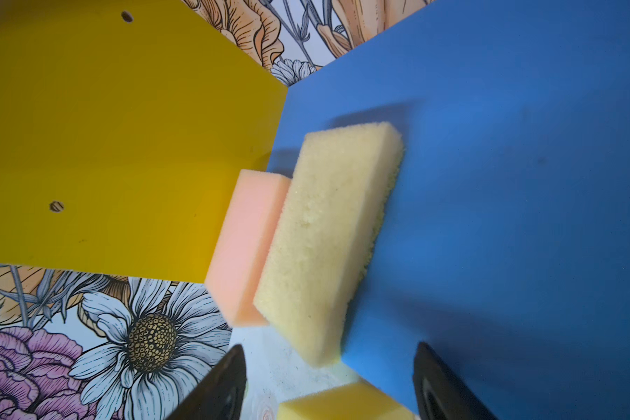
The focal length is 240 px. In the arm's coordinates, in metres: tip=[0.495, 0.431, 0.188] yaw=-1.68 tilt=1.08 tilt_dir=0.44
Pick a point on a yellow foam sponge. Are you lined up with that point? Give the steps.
Yellow foam sponge: pixel (355, 401)
Where the gripper would land if lowered vertically: (369, 351)
Error right in the picture ≈ -0.077 m
Error up in the picture ≈ -0.046 m
Picture right, in the arm's axes = (cos(yaw), sin(yaw)) = (cos(-1.68), sin(-1.68)) = (-0.109, -0.994)
Picture up, in the arm's axes = (-sin(yaw), cos(yaw)) = (0.994, -0.109)
Move = error right × picture right + error up × picture up = -0.077 × (-0.109, -0.994) + (-0.046) × (0.994, -0.109) = (-0.037, 0.082) m
Goal = tip + move = (0.495, 0.431) + (-0.037, 0.082) = (0.458, 0.513) m
Length of the move = √((-0.037)² + 0.082²) = 0.090 m
Lined up (within 0.02 m)? 0.090 ≥ 0.02, so no
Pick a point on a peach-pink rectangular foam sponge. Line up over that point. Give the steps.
Peach-pink rectangular foam sponge: pixel (260, 193)
Where the gripper would land if lowered vertically: (369, 351)
Error right in the picture ≈ -0.068 m
Error up in the picture ≈ 0.095 m
Picture right, in the arm's axes = (cos(yaw), sin(yaw)) = (cos(-1.68), sin(-1.68)) = (-0.109, -0.994)
Picture up, in the arm's axes = (-sin(yaw), cos(yaw)) = (0.994, -0.109)
Move = error right × picture right + error up × picture up = -0.068 × (-0.109, -0.994) + 0.095 × (0.994, -0.109) = (0.102, 0.057) m
Goal = tip + move = (0.495, 0.431) + (0.102, 0.057) = (0.597, 0.488) m
Length of the move = √(0.102² + 0.057²) = 0.117 m
Lined up before moving (within 0.02 m)? 0.117 ≥ 0.02, so no
